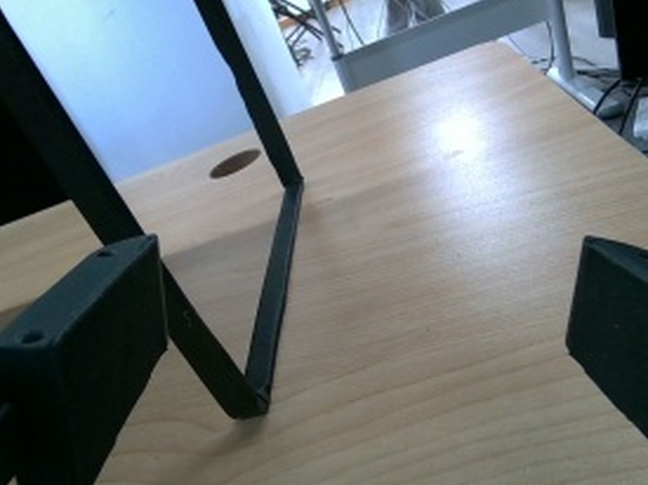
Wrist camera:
Tell which is farther away: the spot at pixel [380, 92] or the spot at pixel [29, 74].
=> spot at pixel [380, 92]
whats closer to the camera the spot at pixel [606, 69] or the spot at pixel [187, 260]
=> spot at pixel [187, 260]
Is it the spot at pixel [163, 392] or the spot at pixel [503, 102] that's closer to the camera?
=> spot at pixel [163, 392]
Determine the distance from the spot at pixel [187, 260] to the spot at pixel [29, 74]. In mm, please. Number only.
=> 208
The spot at pixel [67, 208] and the spot at pixel [380, 92]: distance in mm? Number only.
=> 359
Work out how far the spot at pixel [67, 208] is from the camera's viewpoint. In mm, please. Number only.
=> 557
what's the real distance the spot at pixel [503, 102] to the spot at pixel [606, 69]
In mm, please. Number only.
=> 1710
